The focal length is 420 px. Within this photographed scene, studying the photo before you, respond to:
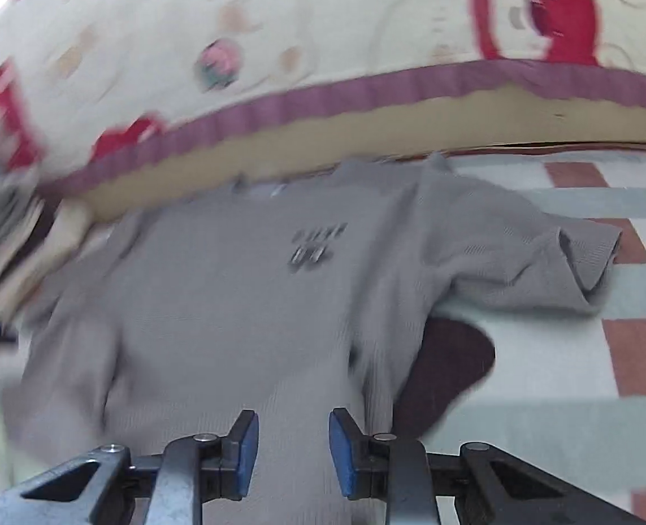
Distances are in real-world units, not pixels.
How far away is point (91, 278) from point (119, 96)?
11.93 inches

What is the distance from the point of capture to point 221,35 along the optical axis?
51.0 cm

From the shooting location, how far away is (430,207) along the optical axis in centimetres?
37.9

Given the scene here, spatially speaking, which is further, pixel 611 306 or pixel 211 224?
pixel 211 224

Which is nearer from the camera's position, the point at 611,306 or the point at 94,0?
the point at 611,306

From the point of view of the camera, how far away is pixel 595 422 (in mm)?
197

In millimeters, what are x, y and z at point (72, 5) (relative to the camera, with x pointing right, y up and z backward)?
(-393, 446, -514)

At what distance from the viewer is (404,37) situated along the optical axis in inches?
18.19

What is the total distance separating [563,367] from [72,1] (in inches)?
31.37

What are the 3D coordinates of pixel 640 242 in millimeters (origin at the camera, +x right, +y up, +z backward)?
(283, 30, -300)

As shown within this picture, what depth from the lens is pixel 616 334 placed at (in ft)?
0.785

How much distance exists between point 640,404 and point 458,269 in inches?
6.46

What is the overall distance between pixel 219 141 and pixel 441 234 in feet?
1.314

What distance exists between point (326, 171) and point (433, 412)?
16.10 inches

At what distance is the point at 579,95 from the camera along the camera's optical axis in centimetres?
43.0

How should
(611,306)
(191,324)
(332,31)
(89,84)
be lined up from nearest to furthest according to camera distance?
(611,306) < (191,324) < (332,31) < (89,84)

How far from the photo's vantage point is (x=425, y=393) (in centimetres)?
25.2

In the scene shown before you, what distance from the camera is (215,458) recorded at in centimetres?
8.9

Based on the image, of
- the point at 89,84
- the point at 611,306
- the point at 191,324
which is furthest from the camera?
the point at 89,84

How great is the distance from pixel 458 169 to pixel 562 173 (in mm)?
127

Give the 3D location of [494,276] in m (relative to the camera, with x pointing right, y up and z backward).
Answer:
(0.126, -0.007, -0.293)

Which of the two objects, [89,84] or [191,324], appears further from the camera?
[89,84]

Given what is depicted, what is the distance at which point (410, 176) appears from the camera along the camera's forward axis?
44.5 cm
